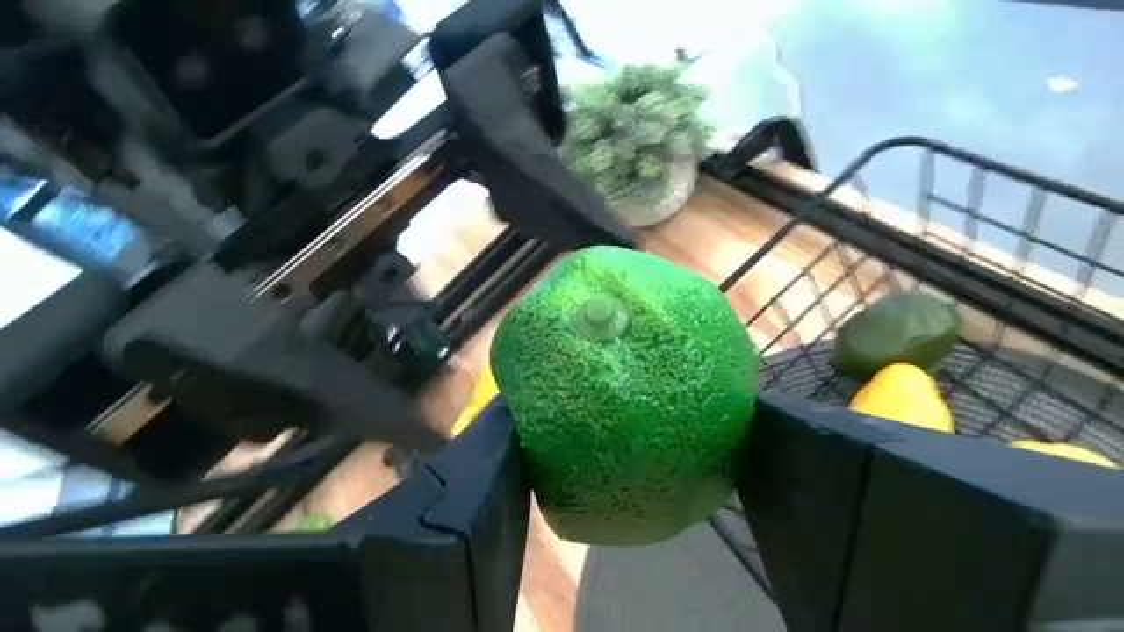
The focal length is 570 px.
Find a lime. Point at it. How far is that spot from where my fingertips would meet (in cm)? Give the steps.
Where the fingertips would meet: at (630, 416), depth ≈ 10.9 cm
Lime: at (626, 380), depth ≈ 8.2 cm
Forward = object depth - fingertip depth = 8.2 - 10.9 = -2.7 cm
Right of the fingertips ≈ -0.3 cm
Down from the fingertips ≈ -1.0 cm
Distance = √(forward² + right² + down²) = √((-2.7)² + (-0.3)² + (-1.0)²) = 2.9 cm
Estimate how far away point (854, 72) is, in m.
1.767
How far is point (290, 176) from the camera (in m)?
0.146
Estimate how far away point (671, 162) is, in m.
0.474
